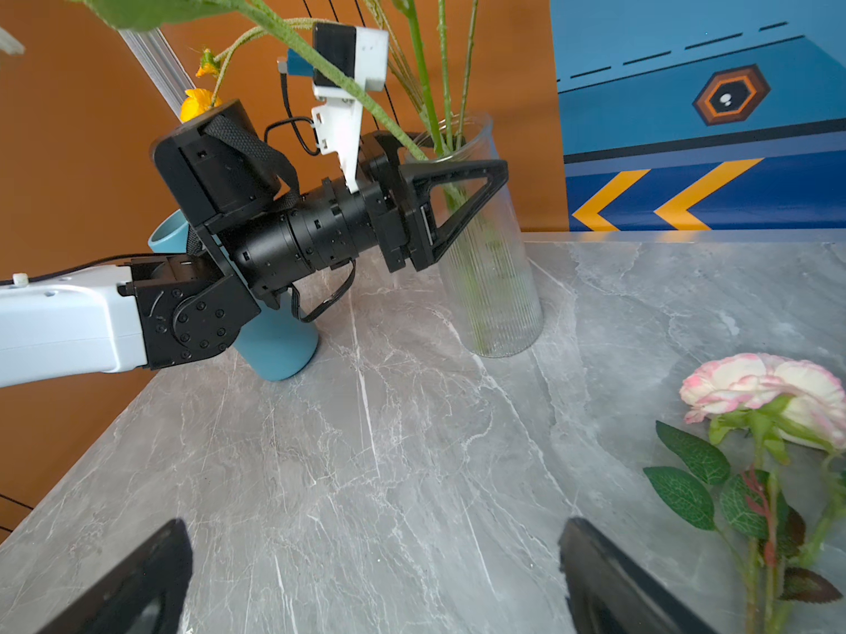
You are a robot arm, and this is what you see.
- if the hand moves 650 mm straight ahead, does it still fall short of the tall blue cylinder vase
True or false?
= false
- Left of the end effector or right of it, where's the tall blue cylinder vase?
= left
